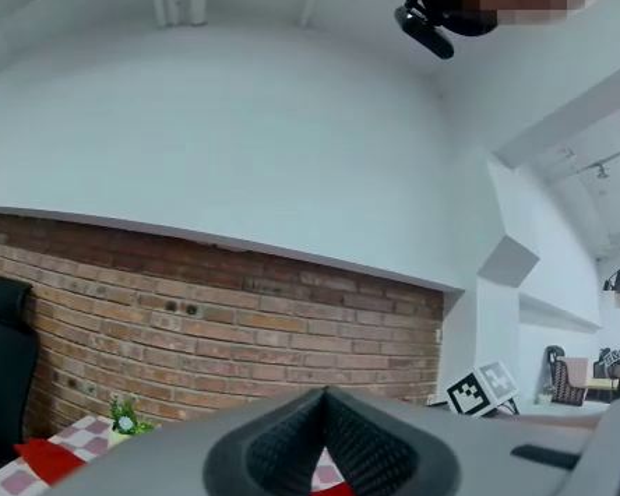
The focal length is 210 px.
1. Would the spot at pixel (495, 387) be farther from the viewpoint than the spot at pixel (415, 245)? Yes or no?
No
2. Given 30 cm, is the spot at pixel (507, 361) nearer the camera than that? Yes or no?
No
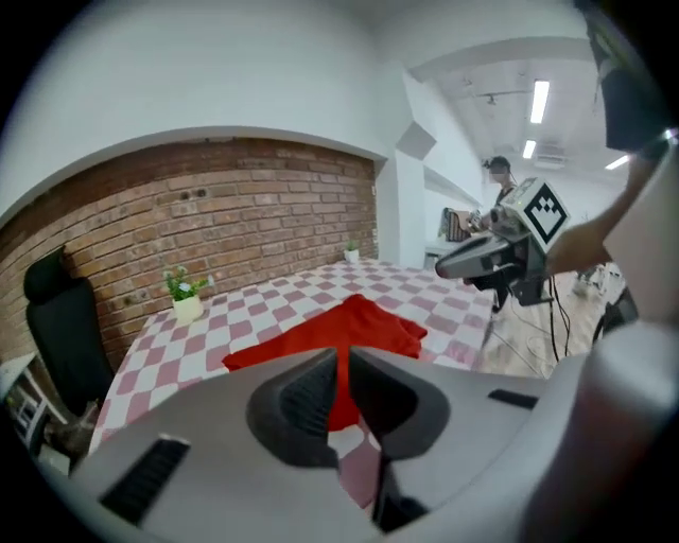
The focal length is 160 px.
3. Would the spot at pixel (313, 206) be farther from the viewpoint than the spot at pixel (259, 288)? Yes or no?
Yes
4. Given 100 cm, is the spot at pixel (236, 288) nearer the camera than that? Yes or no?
Yes
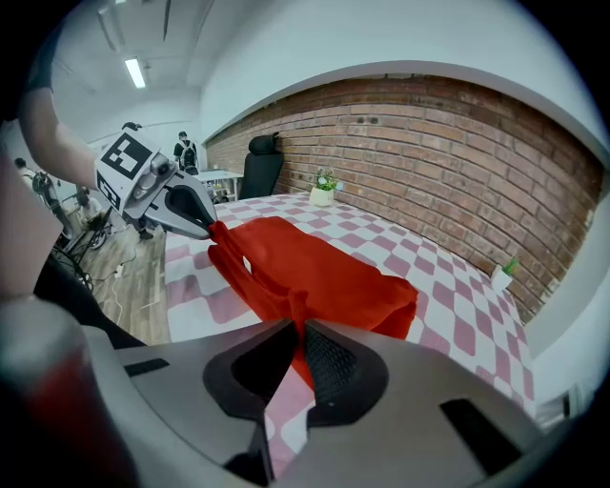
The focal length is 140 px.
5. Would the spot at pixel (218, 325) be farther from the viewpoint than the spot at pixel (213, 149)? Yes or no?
No
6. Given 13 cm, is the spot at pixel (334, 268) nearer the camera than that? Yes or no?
No
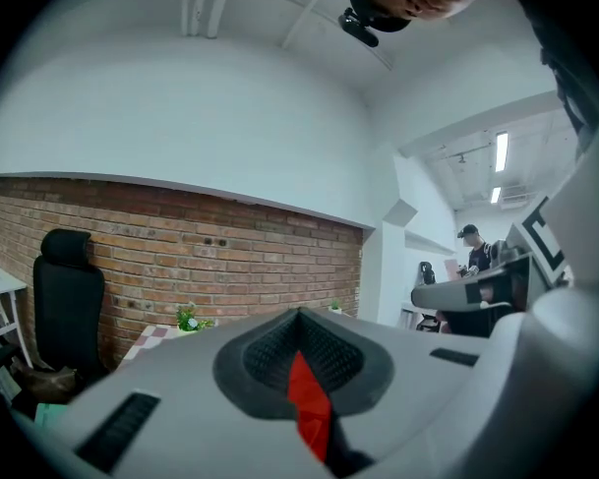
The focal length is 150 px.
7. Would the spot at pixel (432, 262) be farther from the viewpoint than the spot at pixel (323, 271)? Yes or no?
Yes
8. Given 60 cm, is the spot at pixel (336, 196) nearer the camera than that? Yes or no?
No
